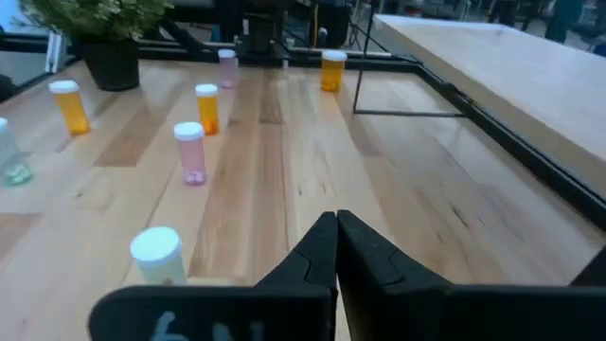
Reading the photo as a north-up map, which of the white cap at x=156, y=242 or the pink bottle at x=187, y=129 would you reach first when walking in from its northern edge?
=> the pink bottle
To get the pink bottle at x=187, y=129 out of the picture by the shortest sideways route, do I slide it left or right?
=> left
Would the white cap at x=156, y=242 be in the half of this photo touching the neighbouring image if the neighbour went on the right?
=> no
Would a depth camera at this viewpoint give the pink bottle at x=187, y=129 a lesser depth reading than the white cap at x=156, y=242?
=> no
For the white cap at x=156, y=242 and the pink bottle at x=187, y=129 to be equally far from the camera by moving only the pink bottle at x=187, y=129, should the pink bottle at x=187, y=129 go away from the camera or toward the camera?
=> toward the camera
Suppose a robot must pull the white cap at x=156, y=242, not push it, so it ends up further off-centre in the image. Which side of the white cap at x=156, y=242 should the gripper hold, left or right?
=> left
